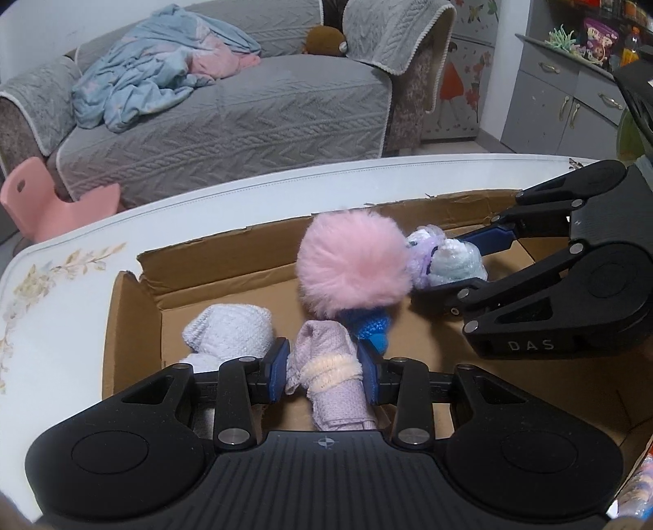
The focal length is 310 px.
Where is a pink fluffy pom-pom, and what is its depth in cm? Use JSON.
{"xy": [353, 265], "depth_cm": 15.6}
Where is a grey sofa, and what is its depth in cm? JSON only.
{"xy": [229, 122], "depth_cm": 80.2}
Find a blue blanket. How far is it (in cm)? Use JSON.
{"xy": [143, 78], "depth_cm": 69.3}
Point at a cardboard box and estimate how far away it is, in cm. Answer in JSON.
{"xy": [135, 322], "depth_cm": 15.6}
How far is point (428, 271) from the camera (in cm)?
17.9
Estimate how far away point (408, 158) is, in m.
0.338
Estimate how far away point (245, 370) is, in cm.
10.0
